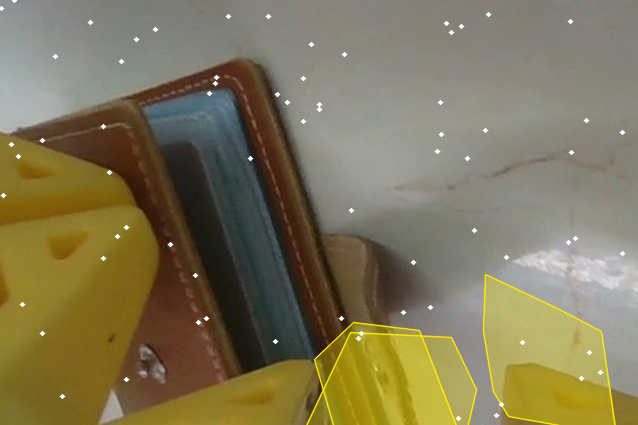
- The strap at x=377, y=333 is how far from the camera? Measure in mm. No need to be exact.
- 140 mm
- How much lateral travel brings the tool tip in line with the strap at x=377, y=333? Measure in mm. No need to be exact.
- 8 mm left
